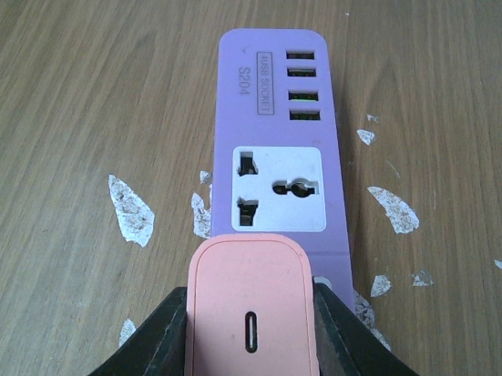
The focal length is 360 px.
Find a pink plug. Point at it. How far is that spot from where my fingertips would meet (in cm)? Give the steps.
Where the fingertips would meet: at (250, 305), depth: about 9.6 cm
Pink plug: at (249, 328), depth: about 7.6 cm
Forward = object depth - fingertip depth = 7.6 - 9.6 = -2.0 cm
Right of the fingertips: about 0.0 cm
Down from the fingertips: about -0.2 cm
Straight-line distance = sqrt(forward^2 + right^2 + down^2) = sqrt((-2.0)^2 + 0.0^2 + (-0.2)^2) = 2.0 cm
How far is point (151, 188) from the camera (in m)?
0.162
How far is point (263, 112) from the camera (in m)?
0.144
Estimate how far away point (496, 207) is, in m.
0.165
